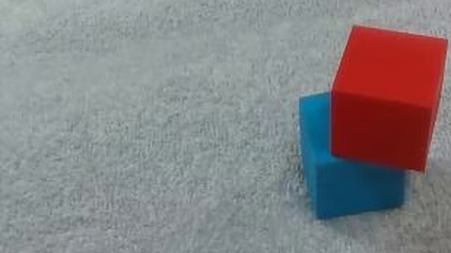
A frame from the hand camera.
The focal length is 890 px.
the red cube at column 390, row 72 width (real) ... 38 millimetres
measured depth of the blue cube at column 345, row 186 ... 360 millimetres
